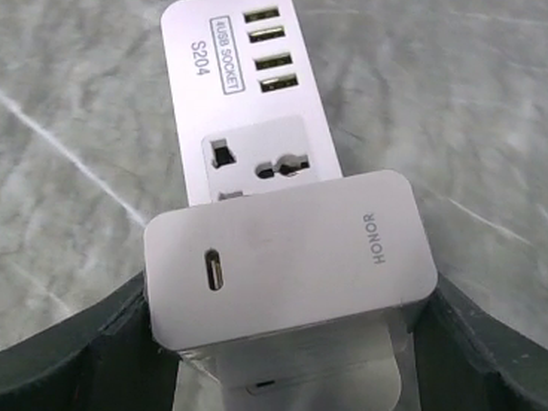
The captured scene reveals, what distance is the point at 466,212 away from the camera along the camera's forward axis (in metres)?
0.20

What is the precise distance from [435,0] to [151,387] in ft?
0.66

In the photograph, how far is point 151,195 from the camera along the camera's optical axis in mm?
225

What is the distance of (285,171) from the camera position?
18.6cm

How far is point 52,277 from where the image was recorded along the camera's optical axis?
0.714ft

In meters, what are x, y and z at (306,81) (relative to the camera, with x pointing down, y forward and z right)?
(-0.042, 0.196, 0.011)

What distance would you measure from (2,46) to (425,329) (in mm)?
232

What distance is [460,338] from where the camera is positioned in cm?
9.3

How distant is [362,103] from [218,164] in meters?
0.07

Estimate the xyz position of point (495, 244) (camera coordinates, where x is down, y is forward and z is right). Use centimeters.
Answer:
(1.4, 19.5, 7.6)

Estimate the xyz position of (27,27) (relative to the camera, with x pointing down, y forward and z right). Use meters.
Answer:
(-0.080, 0.271, -0.110)

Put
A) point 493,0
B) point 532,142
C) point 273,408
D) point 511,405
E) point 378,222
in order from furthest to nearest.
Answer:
point 493,0 → point 532,142 → point 273,408 → point 378,222 → point 511,405

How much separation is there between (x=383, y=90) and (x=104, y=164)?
11.3cm

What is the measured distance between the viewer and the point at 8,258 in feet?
0.73

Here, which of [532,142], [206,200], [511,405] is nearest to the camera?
[511,405]

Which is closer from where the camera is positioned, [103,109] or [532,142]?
[532,142]

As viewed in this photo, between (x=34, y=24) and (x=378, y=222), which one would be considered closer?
(x=378, y=222)

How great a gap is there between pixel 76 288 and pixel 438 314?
5.77 inches

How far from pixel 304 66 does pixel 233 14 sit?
3.5 cm

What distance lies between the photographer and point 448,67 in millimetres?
227

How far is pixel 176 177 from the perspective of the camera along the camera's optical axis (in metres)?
0.23

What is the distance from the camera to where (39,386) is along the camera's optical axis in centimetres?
7.5

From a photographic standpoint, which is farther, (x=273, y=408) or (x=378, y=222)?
(x=273, y=408)
